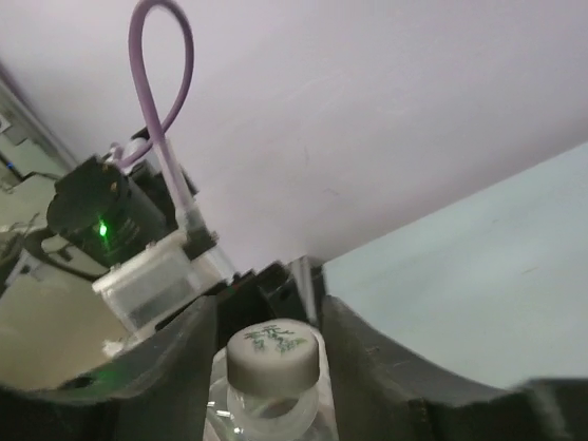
1. Would a ruler show the cap @ (273, 353) as wider than 7 cm?
no
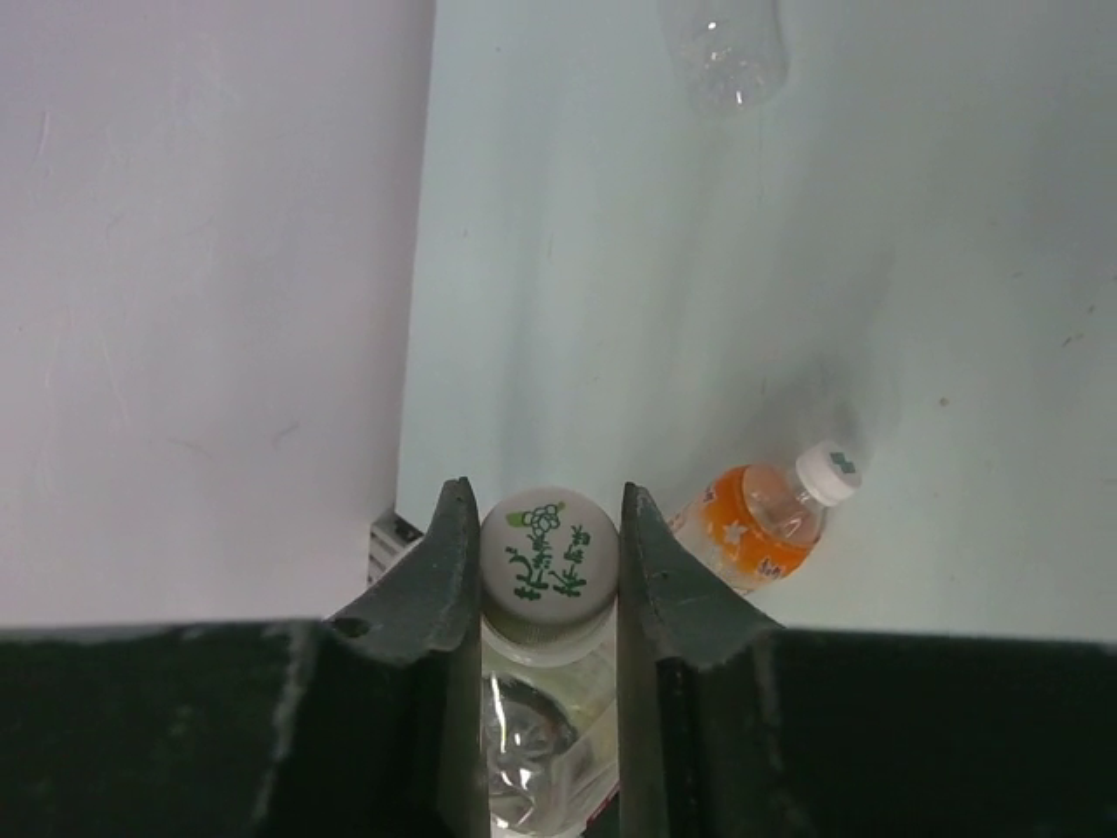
2. Would a ruler show the white cap @ (828, 472) as wider than 7 cm?
no
